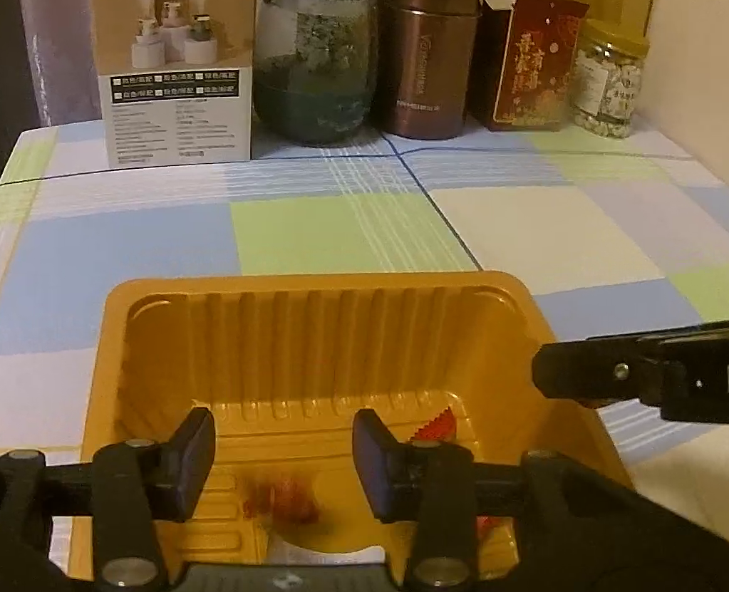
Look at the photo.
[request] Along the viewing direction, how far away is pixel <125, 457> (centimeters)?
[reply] 8.7
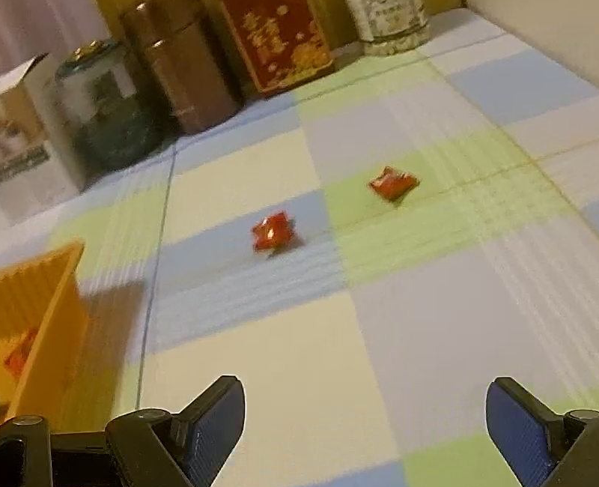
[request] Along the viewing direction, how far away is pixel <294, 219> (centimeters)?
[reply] 49.8
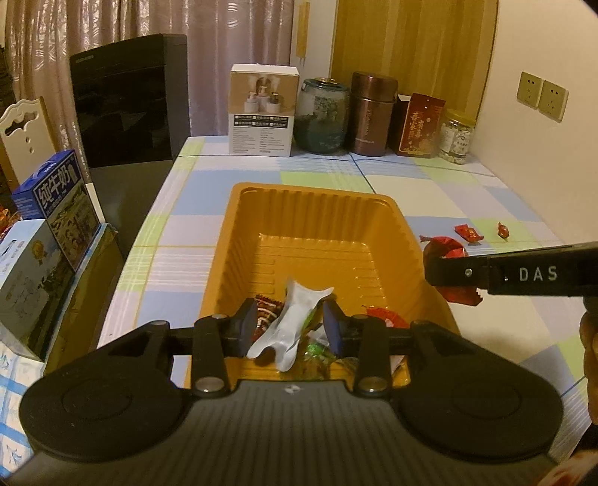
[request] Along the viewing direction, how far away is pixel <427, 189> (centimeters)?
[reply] 53.3
